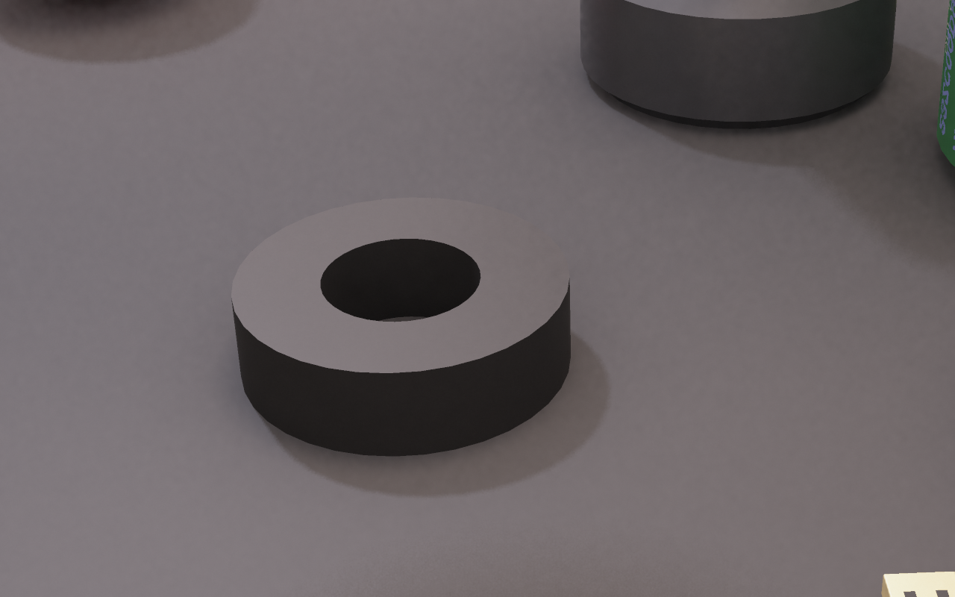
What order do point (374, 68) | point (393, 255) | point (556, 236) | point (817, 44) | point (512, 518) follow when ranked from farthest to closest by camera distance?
point (374, 68) → point (817, 44) → point (556, 236) → point (393, 255) → point (512, 518)

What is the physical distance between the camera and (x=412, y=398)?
1.169 ft

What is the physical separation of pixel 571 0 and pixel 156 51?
118 millimetres

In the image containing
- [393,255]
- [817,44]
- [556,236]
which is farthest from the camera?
[817,44]

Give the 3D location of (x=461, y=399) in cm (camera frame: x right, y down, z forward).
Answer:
(-0.3, 1.9, 35.9)

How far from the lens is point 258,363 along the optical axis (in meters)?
0.368

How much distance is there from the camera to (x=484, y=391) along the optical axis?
36.1 centimetres

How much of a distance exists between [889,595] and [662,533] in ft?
0.144

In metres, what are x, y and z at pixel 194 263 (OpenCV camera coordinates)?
(-0.063, -0.008, 0.428)

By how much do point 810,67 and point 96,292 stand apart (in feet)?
0.584

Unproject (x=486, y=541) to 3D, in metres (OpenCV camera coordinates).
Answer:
(0.002, 0.043, 0.341)

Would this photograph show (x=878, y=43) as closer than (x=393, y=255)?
No

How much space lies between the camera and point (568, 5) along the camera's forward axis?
1.782 feet

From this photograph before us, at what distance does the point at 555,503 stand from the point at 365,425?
39mm

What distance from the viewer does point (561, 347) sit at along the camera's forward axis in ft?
1.235

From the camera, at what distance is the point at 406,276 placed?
1.313ft

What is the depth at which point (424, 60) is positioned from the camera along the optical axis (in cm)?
51.5

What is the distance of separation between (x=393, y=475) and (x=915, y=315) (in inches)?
4.64

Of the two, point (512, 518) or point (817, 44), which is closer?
point (512, 518)

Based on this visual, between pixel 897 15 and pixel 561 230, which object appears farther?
pixel 897 15

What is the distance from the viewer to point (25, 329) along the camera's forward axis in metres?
0.407

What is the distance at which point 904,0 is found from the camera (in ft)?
1.763
